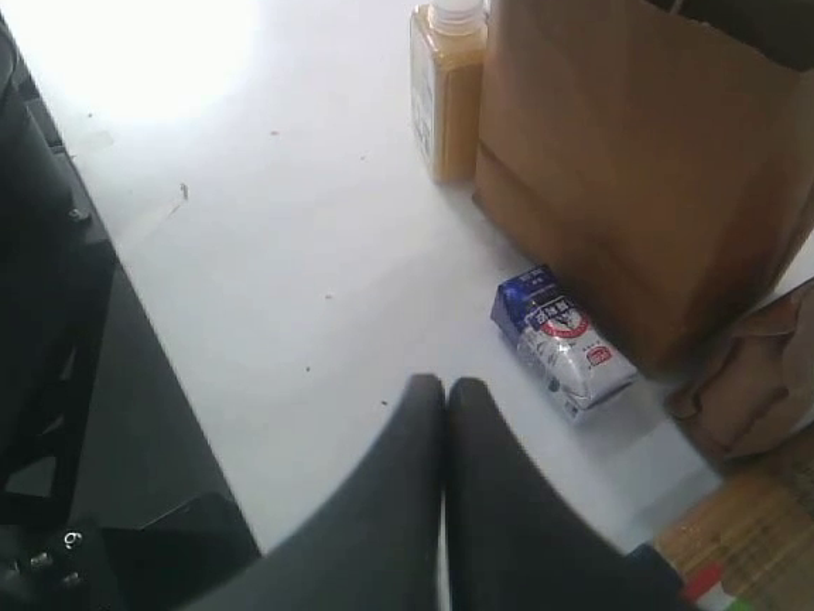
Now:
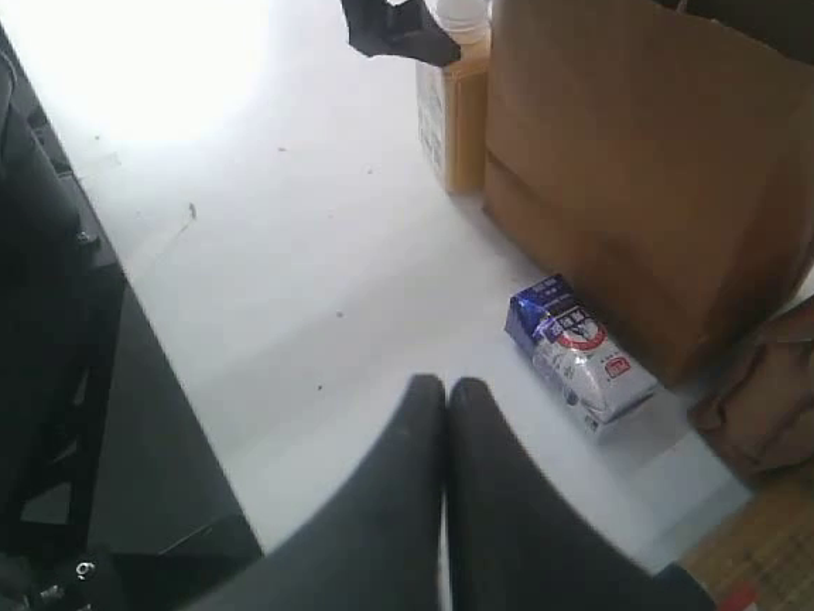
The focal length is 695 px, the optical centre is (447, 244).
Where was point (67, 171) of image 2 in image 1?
[59, 148]
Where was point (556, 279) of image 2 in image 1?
[542, 269]
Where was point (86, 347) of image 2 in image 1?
[75, 323]
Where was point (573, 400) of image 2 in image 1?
[554, 387]
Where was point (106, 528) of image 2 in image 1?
[93, 501]
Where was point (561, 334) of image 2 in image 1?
[546, 323]
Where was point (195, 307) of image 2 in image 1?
[186, 287]
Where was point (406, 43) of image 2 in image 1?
moved
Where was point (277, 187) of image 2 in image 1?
[269, 170]
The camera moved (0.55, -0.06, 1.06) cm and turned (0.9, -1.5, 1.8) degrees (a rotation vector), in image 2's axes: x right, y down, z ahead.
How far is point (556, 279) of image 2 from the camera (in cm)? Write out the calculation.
In image 1: (542, 269)
Lens distortion: small
With the camera's turn undone = (542, 269) rotated by (-0.9, 1.5, -1.8) degrees = (562, 277)
Disparity in x = 562 - 556 = 6 px, too small to triangulate
Depth: about 49.2 cm
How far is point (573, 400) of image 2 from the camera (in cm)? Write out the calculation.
In image 1: (554, 387)
Lens distortion: small
With the camera's turn undone = (554, 387) rotated by (-0.9, 1.5, -1.8) degrees = (578, 395)
Disparity in x = 578 - 573 = 5 px, too small to triangulate
Depth: about 44.9 cm
